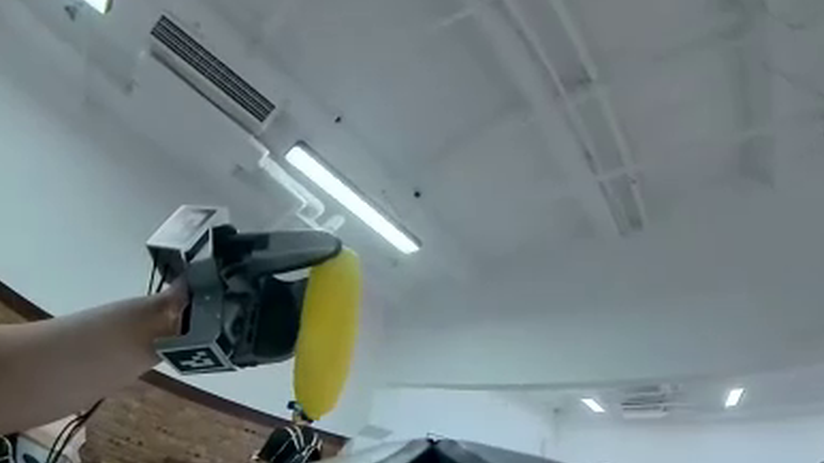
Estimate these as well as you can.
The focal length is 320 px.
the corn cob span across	50 mm
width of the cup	no cup visible
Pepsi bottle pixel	no Pepsi bottle visible
